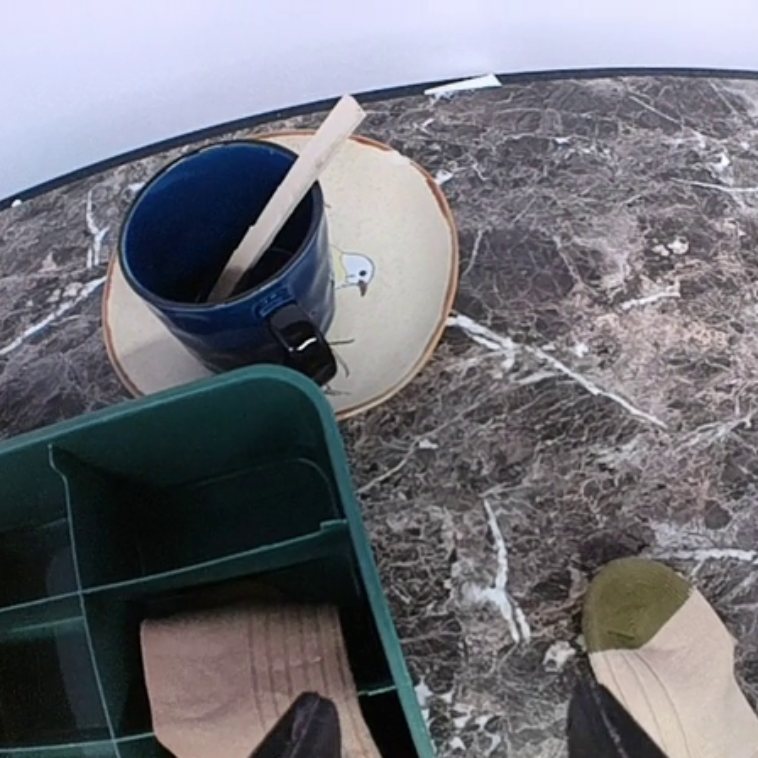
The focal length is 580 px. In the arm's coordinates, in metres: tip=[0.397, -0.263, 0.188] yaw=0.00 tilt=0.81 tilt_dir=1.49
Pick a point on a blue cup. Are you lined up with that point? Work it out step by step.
Blue cup: pixel (186, 220)
Where the gripper would land, going straight down: (421, 665)
Gap right in the image ≈ -0.114 m
Gap up in the image ≈ 0.194 m
Image right, in the arm's axes = (cos(yaw), sin(yaw)) = (cos(0.00), sin(0.00)) = (1.000, 0.000)
Image up, in the arm's axes = (-sin(yaw), cos(yaw)) = (0.000, 1.000)
Move = gap right × image right + gap up × image up = -0.114 × (1.000, 0.000) + 0.194 × (0.000, 1.000) = (-0.114, 0.194) m
Goal = tip + move = (0.397, -0.263) + (-0.114, 0.194) = (0.283, -0.069) m
Length of the move = √((-0.114)² + 0.194²) = 0.225 m
Lined up (within 0.02 m)? 0.225 ≥ 0.02, so no
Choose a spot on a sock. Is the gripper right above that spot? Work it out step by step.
Sock: pixel (660, 647)
Where the gripper would land, going straight down: (421, 665)
Gap right in the image ≈ 0.113 m
Gap up in the image ≈ 0.002 m
Image right, in the arm's axes = (cos(yaw), sin(yaw)) = (cos(0.00), sin(0.00)) = (1.000, 0.000)
Image up, in the arm's axes = (-sin(yaw), cos(yaw)) = (0.000, 1.000)
Move = gap right × image right + gap up × image up = 0.113 × (1.000, 0.000) + 0.002 × (0.000, 1.000) = (0.113, 0.002) m
Goal = tip + move = (0.397, -0.263) + (0.113, 0.002) = (0.510, -0.261) m
Length of the move = √(0.113² + 0.002²) = 0.113 m
Lined up (within 0.02 m)? 0.113 ≥ 0.02, so no
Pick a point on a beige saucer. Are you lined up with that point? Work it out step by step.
Beige saucer: pixel (389, 215)
Where the gripper would land, going straight down: (421, 665)
Gap right in the image ≈ -0.017 m
Gap up in the image ≈ 0.236 m
Image right, in the arm's axes = (cos(yaw), sin(yaw)) = (cos(0.00), sin(0.00)) = (1.000, 0.000)
Image up, in the arm's axes = (-sin(yaw), cos(yaw)) = (0.000, 1.000)
Move = gap right × image right + gap up × image up = -0.017 × (1.000, 0.000) + 0.236 × (0.000, 1.000) = (-0.017, 0.236) m
Goal = tip + move = (0.397, -0.263) + (-0.017, 0.236) = (0.380, -0.027) m
Length of the move = √((-0.017)² + 0.236²) = 0.237 m
Lined up (within 0.02 m)? 0.237 ≥ 0.02, so no
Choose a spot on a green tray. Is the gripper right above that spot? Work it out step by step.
Green tray: pixel (58, 533)
Where the gripper would land, going straight down: (421, 665)
Gap right in the image ≈ -0.192 m
Gap up in the image ≈ 0.054 m
Image right, in the arm's axes = (cos(yaw), sin(yaw)) = (cos(0.00), sin(0.00)) = (1.000, 0.000)
Image up, in the arm's axes = (-sin(yaw), cos(yaw)) = (0.000, 1.000)
Move = gap right × image right + gap up × image up = -0.192 × (1.000, 0.000) + 0.054 × (0.000, 1.000) = (-0.192, 0.054) m
Goal = tip + move = (0.397, -0.263) + (-0.192, 0.054) = (0.205, -0.209) m
Length of the move = √((-0.192)² + 0.054²) = 0.199 m
Lined up (within 0.02 m)? 0.199 ≥ 0.02, so no
